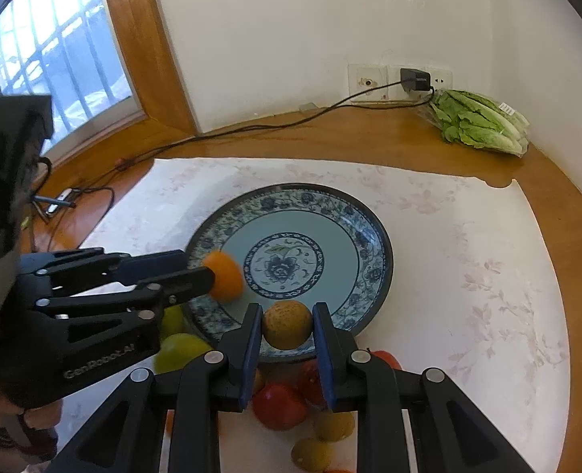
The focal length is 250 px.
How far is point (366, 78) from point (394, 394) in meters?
0.53

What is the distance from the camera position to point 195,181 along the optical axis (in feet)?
1.06

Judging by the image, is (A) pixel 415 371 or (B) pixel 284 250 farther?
(B) pixel 284 250

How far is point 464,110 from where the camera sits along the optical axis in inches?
12.14

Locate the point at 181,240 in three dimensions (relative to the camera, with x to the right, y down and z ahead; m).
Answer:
(-0.116, 0.004, 0.246)

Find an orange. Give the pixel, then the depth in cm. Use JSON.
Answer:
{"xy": [226, 276], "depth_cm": 16.9}

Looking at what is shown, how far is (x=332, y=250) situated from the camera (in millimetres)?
206

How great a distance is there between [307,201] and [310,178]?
0.182 ft

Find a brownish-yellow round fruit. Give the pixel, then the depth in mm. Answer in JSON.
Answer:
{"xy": [287, 324], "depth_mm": 108}

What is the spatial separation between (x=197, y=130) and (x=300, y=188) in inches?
13.44

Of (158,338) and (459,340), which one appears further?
(459,340)

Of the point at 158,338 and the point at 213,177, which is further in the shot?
the point at 213,177

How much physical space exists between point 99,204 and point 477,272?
1.866 ft

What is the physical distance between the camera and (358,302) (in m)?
0.17

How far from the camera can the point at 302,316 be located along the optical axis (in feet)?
0.36

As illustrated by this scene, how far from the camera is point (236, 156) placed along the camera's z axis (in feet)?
1.21

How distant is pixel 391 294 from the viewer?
17.3 centimetres

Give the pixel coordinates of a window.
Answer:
(47, 57)

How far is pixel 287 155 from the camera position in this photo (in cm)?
34.6

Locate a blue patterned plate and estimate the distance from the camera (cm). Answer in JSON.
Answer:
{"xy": [365, 238], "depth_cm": 20.2}

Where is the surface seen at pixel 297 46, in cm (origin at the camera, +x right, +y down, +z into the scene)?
(1.4, -35.9, 36.5)
